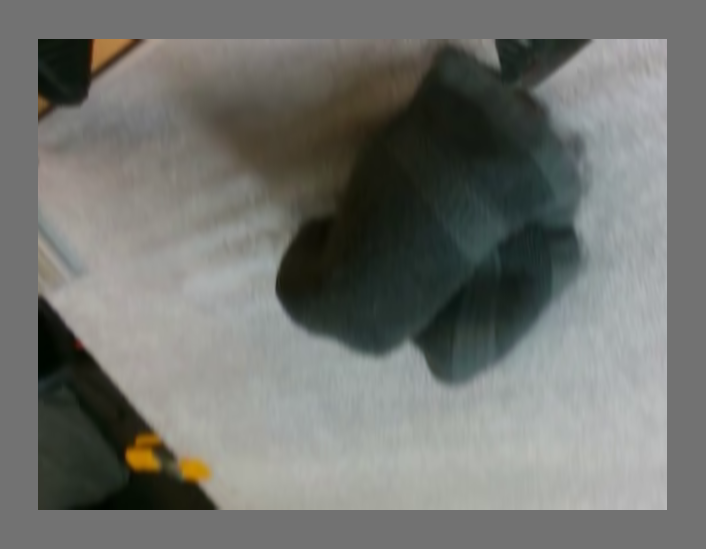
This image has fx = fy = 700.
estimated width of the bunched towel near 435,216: 14 centimetres
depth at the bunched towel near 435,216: 35 centimetres
